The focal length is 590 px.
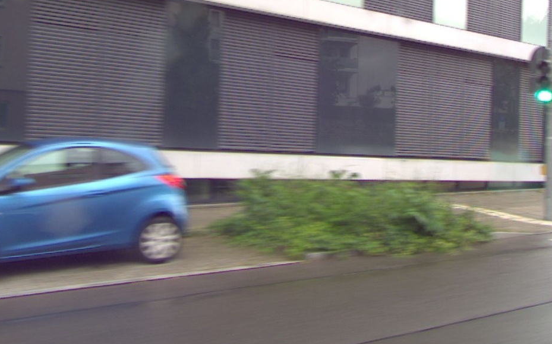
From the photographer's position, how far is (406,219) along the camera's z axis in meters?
9.08

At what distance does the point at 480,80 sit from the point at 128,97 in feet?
36.5

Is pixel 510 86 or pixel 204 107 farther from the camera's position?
pixel 510 86

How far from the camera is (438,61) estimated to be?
1674 centimetres

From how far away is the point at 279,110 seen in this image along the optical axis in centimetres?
1370

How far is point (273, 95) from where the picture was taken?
13602 millimetres

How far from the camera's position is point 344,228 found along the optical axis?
8595 mm

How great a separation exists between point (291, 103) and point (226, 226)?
5.25m

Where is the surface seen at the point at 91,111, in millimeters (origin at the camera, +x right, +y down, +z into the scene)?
(-3589, -1138, 11123)

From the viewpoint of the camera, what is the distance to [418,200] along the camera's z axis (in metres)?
9.23

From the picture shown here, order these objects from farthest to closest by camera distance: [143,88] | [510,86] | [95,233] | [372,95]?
1. [510,86]
2. [372,95]
3. [143,88]
4. [95,233]

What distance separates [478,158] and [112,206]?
45.3 ft

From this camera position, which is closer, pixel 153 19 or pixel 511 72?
pixel 153 19

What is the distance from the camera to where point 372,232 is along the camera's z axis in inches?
341

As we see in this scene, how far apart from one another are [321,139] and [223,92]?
9.86ft

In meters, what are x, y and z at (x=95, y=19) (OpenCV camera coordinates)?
(-3.53, -2.86, 11.05)

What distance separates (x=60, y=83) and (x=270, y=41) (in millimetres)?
4966

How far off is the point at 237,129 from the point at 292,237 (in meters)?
5.40

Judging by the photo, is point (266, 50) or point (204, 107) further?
point (266, 50)

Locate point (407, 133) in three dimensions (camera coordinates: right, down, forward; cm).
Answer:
(355, -101, 1616)

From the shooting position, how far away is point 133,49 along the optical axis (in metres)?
11.6

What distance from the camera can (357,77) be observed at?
15037mm

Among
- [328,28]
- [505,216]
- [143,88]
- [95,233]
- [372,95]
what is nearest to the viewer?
[95,233]
